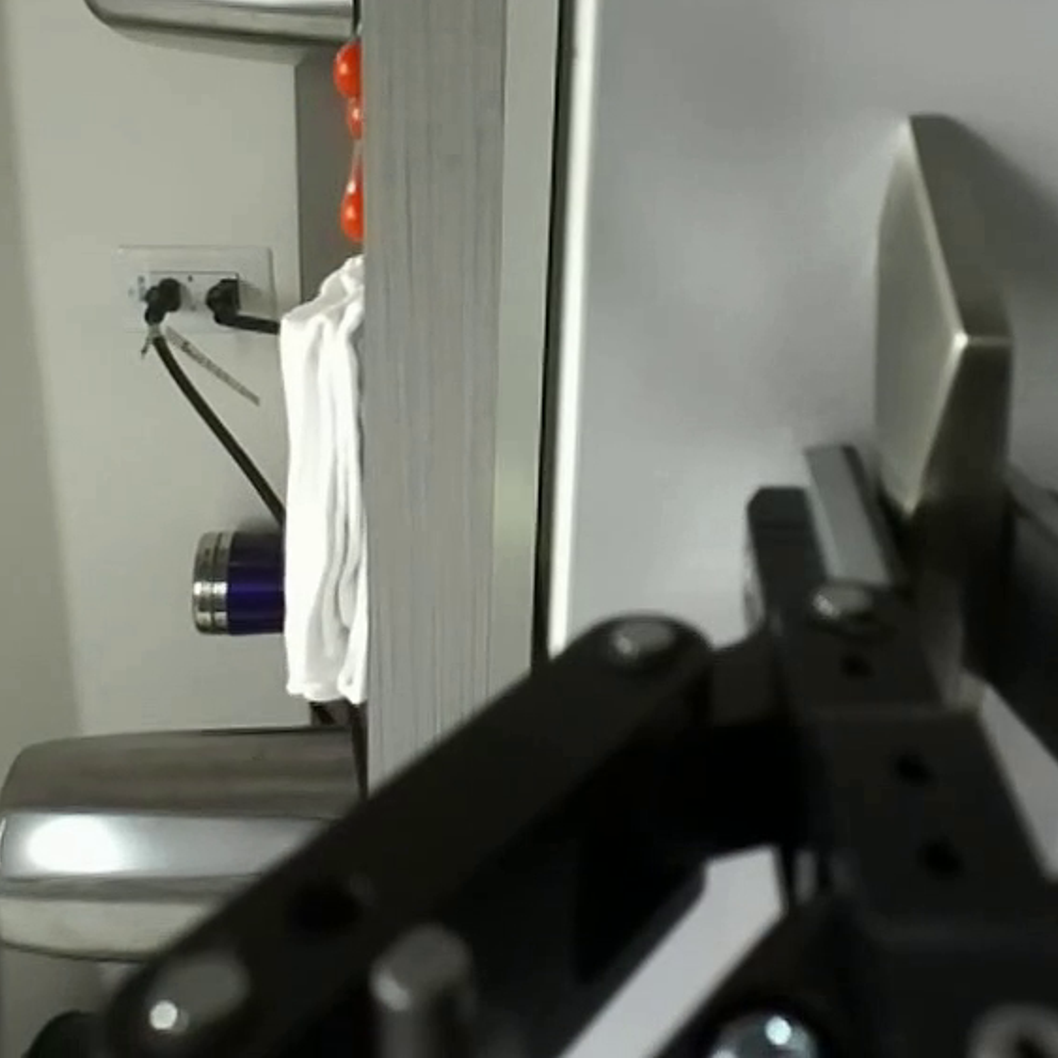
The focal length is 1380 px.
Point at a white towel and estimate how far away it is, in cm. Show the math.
Location: (322, 326)
Opposite edges: (322, 285), (325, 701)
Apparent span = √((325 - 322)² + (701 - 285)²) = 416 px
Physical span ≈ 14.5 cm
Distance from the camera = focal length · physical span / apparent span = 1380 · 14.5 / 416 = 48.1 cm
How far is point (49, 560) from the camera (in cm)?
109.2
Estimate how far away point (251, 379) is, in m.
1.081
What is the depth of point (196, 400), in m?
1.065
